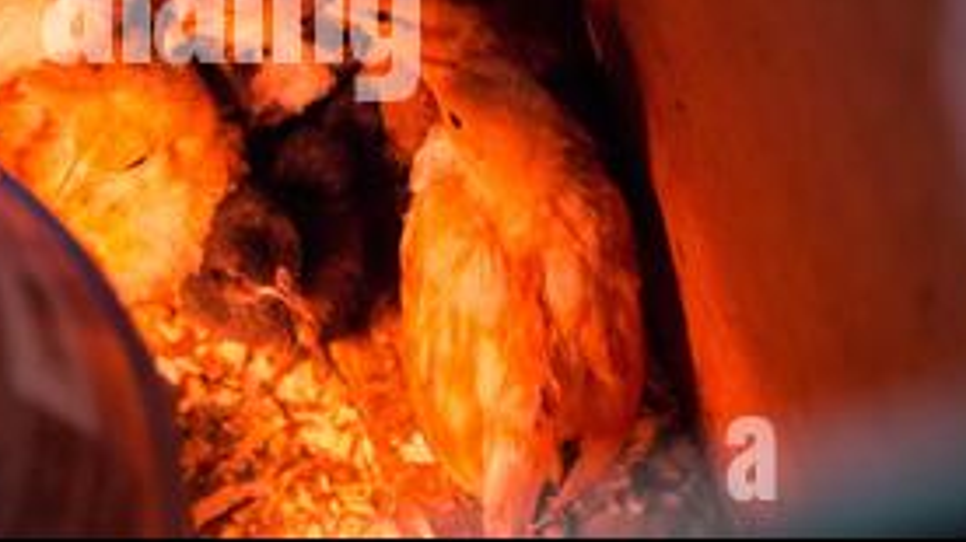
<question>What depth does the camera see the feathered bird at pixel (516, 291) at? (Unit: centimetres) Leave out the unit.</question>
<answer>54.4</answer>
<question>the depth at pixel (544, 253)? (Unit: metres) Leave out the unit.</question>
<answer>0.540</answer>
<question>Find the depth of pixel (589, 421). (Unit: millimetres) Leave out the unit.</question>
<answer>534</answer>
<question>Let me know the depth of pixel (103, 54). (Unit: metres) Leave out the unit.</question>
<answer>0.620</answer>
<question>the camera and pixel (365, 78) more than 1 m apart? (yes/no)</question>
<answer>No.</answer>
